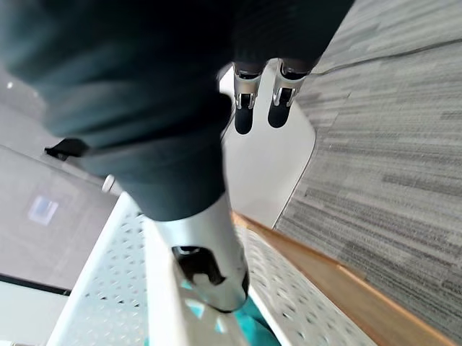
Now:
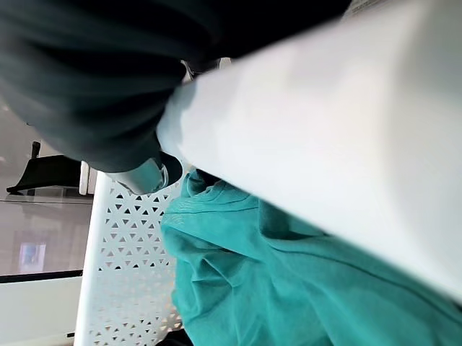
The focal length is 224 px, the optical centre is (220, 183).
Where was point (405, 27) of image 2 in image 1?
out of view
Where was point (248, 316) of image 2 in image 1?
out of view
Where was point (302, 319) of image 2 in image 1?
out of view
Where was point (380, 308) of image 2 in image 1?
out of view
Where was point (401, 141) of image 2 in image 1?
out of view
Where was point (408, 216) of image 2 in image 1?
out of view
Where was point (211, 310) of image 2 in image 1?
out of view
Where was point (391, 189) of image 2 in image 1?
out of view
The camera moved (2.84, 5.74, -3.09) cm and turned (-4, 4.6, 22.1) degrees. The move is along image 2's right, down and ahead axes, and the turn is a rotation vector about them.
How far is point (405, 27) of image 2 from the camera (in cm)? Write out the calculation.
Same point in image 1: out of view, so can't triangulate
Estimated depth ≈ 3.4 cm
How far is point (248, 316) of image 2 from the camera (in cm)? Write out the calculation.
Same point in image 1: out of view, so can't triangulate
Estimated depth ≈ 12.9 cm
